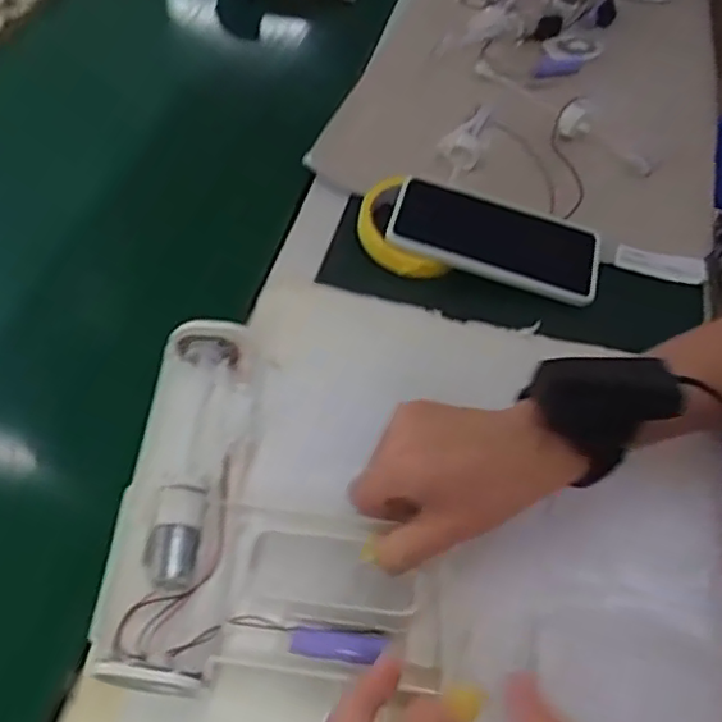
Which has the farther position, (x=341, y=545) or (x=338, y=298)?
(x=338, y=298)

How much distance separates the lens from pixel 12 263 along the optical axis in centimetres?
67.3

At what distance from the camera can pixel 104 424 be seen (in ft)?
2.420

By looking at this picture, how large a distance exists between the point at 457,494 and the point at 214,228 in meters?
0.437

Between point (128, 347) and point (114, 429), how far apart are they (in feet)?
0.280

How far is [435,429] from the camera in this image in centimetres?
38.4

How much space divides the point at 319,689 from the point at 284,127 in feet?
2.117

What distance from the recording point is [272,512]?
41.4cm

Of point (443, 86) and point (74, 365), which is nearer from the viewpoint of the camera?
point (74, 365)

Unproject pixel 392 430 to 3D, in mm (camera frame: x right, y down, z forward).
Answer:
(16, 36, 378)

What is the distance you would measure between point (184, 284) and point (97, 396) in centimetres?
14.2

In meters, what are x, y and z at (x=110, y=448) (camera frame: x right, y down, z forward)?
(-0.253, 0.089, 0.742)

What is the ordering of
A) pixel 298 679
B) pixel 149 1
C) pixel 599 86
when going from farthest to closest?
pixel 149 1 > pixel 599 86 > pixel 298 679

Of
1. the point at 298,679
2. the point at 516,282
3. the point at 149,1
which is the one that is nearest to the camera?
the point at 298,679

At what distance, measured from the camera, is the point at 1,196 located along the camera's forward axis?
2.139 ft

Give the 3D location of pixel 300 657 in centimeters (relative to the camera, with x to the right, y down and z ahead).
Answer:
(-3.1, 15.0, 37.1)

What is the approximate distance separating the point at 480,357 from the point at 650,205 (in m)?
0.284

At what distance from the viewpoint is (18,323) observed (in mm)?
688

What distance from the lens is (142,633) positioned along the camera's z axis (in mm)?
386

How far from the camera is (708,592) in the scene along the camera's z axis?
43.8 centimetres

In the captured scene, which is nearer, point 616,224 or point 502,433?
point 502,433

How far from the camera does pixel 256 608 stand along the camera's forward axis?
388 millimetres

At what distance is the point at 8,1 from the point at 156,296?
0.436m
